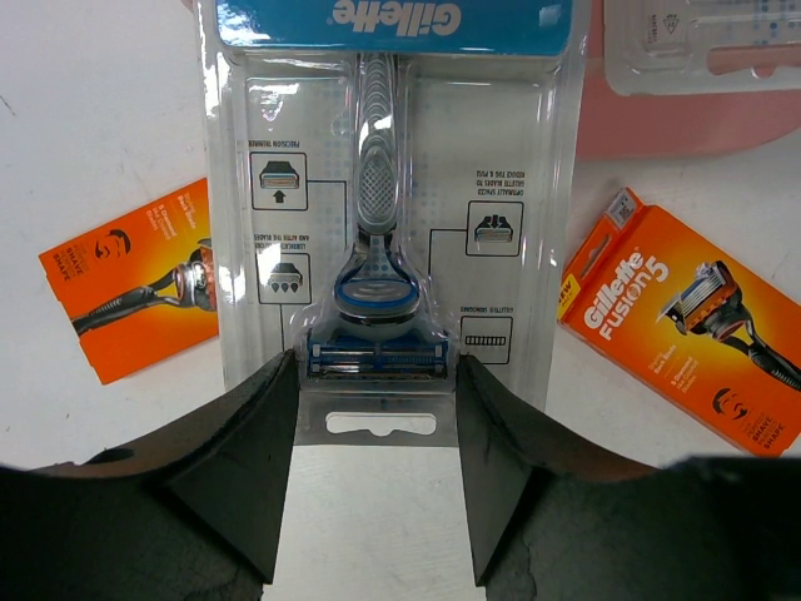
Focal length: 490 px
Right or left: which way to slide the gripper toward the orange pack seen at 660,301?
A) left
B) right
B
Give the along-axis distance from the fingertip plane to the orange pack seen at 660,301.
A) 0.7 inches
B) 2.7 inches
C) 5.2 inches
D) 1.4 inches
C
